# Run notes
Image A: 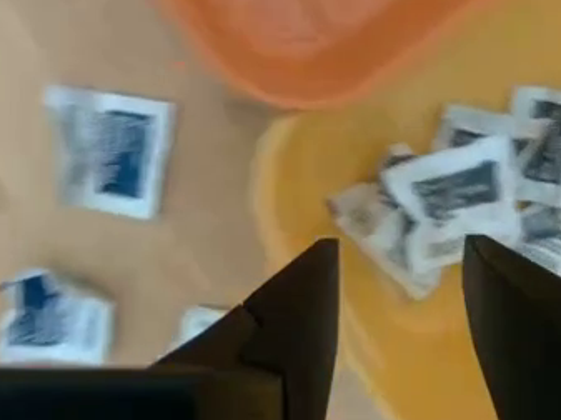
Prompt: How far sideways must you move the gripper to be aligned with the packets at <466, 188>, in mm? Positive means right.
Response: +38

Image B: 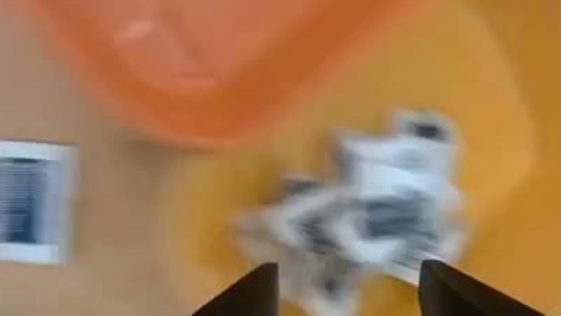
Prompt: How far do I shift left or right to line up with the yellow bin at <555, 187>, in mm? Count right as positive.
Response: +122

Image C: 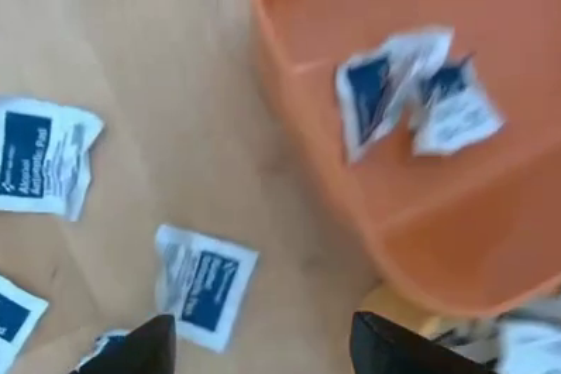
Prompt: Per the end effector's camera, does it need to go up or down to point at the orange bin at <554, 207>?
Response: up

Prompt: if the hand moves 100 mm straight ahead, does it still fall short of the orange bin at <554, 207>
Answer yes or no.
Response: No.

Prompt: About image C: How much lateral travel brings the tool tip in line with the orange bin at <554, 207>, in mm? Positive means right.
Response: +118

